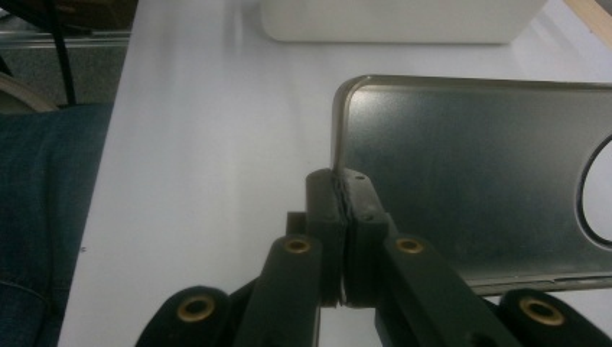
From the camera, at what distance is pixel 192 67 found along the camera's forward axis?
264mm

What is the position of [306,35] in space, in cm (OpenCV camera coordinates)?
(0.1, -12.5, 28.4)

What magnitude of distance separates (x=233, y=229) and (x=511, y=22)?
0.315 metres

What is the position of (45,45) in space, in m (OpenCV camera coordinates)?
(-0.828, -0.407, 0.993)

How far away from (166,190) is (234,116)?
7.5cm

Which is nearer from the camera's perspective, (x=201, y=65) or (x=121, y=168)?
(x=121, y=168)

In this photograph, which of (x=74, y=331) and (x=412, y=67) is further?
(x=412, y=67)

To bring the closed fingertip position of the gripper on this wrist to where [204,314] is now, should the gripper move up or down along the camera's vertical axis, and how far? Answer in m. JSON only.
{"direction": "down", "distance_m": 0.018}

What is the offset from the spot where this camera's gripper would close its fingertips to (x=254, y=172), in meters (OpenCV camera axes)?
(-0.044, -0.007, 0.108)

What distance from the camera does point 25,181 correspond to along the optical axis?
24.1 centimetres

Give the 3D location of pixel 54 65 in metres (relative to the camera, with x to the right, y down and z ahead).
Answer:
(-0.769, -0.329, 0.953)

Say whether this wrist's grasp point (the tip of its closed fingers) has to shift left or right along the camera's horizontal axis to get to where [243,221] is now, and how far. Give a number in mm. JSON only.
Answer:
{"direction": "left", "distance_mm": 49}

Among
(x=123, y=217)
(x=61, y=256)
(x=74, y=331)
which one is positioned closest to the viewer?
(x=74, y=331)

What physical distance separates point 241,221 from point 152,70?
15.5 cm

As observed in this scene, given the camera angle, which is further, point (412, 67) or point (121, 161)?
point (412, 67)

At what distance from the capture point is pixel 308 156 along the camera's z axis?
231 mm

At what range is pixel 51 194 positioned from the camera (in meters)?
0.246

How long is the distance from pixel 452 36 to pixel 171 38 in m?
0.264

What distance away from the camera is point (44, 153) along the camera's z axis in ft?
0.819

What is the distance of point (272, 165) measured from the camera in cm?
22.5

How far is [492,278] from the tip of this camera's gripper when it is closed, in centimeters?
9.9

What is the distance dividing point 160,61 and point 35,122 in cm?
12.0

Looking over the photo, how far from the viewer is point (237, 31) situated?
29.3 cm

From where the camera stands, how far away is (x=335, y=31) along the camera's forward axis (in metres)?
0.283

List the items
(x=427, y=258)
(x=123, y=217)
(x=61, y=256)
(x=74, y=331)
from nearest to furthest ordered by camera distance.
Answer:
(x=427, y=258) < (x=74, y=331) < (x=123, y=217) < (x=61, y=256)

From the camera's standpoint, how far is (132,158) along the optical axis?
0.706 feet
